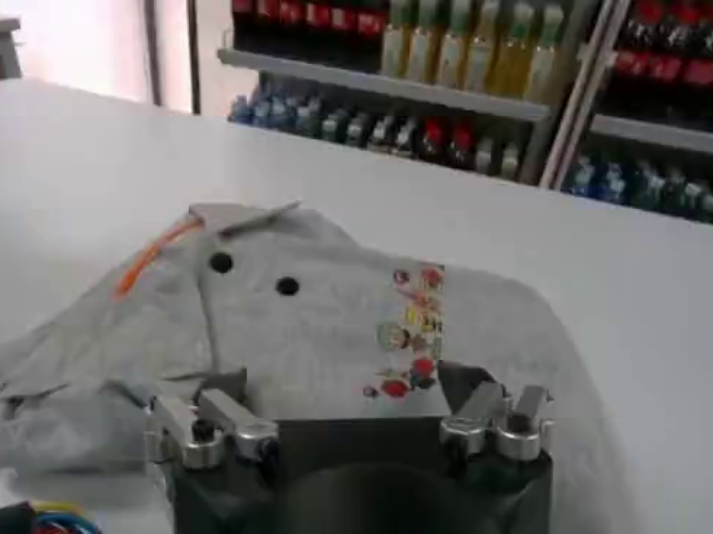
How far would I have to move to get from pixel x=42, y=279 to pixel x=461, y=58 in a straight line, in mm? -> 1126
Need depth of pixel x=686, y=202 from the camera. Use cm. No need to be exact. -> 120
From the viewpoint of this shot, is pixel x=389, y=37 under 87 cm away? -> No.
